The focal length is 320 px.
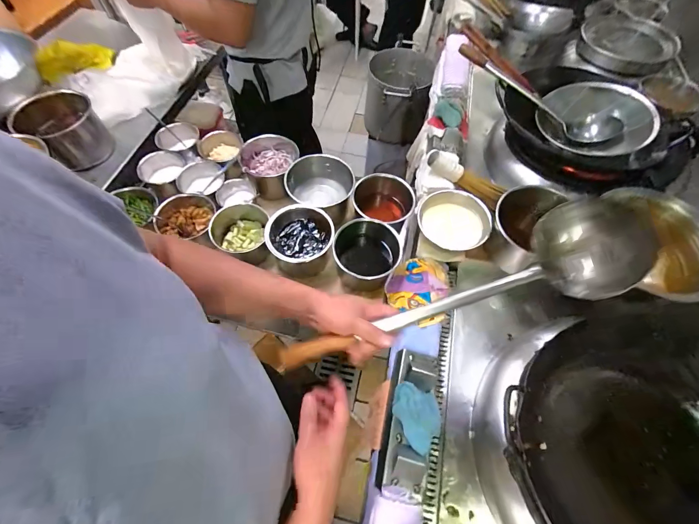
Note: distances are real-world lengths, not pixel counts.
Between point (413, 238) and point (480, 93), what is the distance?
1079mm

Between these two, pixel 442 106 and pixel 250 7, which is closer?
pixel 250 7

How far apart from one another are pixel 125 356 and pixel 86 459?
0.054 meters

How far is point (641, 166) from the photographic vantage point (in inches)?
32.58

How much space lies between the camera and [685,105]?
39.55 inches

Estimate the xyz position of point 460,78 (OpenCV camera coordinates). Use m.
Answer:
(0.466, -0.768, 1.330)

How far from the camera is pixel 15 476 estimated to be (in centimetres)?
14.1

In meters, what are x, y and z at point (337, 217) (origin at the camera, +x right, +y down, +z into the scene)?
(-0.031, -0.116, 0.817)

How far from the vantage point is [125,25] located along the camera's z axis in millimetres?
1094

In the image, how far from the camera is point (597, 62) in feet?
3.883

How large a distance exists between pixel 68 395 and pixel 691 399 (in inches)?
34.00

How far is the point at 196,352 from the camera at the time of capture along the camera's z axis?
0.233m

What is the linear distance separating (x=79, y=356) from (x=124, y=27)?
141.1 cm

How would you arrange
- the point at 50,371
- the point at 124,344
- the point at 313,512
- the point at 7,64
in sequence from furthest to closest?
the point at 7,64, the point at 313,512, the point at 124,344, the point at 50,371

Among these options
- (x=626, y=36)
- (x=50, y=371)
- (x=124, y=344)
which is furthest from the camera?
(x=626, y=36)

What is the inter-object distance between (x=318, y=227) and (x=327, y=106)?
6.611 feet

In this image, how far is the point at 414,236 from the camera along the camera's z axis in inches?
32.97

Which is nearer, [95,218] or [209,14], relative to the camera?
[95,218]

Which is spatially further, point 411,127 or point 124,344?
point 411,127

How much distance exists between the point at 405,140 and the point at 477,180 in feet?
2.684

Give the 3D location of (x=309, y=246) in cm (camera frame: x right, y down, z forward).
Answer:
(-9.5, -3.7, 75.7)

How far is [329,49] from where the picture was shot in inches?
93.73

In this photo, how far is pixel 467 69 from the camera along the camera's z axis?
1301 millimetres
